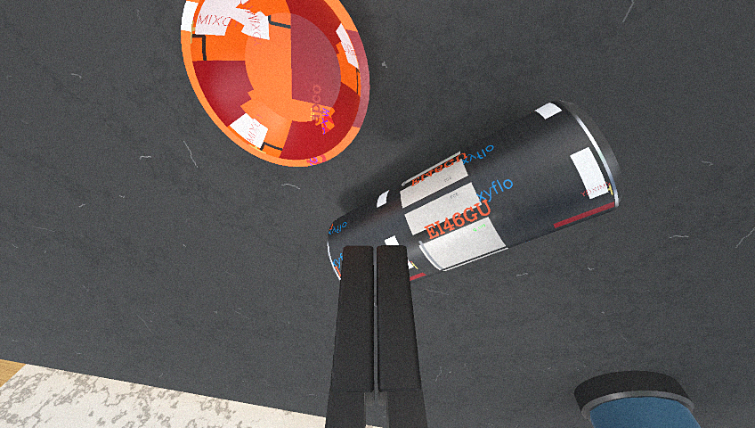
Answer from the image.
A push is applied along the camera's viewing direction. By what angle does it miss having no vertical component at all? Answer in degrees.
53

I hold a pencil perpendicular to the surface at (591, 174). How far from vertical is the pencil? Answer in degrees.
18

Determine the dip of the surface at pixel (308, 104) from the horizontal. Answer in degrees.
0

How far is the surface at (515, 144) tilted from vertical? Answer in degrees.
21

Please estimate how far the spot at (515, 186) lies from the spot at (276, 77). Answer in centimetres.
12.3

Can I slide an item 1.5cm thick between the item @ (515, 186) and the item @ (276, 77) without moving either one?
Yep.

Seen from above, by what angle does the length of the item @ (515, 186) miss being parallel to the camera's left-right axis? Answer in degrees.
36

